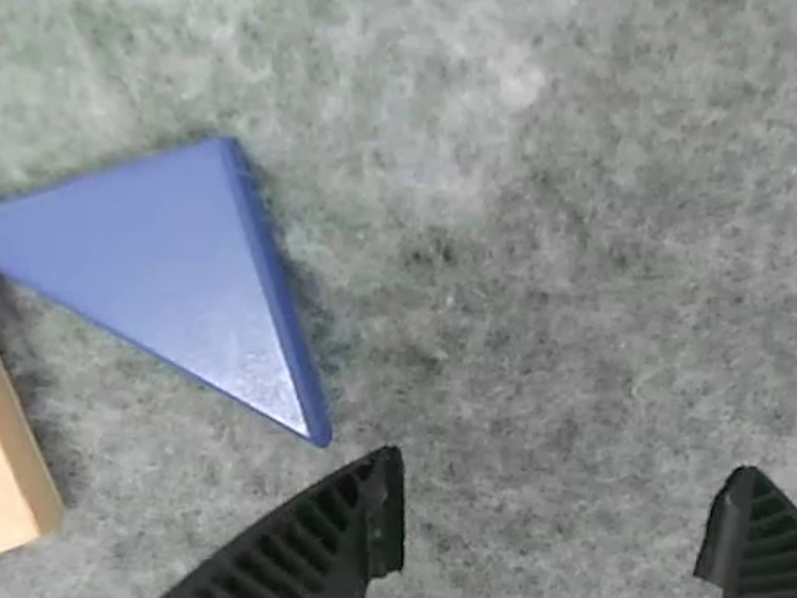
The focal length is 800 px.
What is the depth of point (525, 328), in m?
0.132
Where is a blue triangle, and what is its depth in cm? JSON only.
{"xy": [152, 245], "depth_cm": 12.1}
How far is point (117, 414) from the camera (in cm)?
13.3
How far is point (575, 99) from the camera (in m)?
0.127
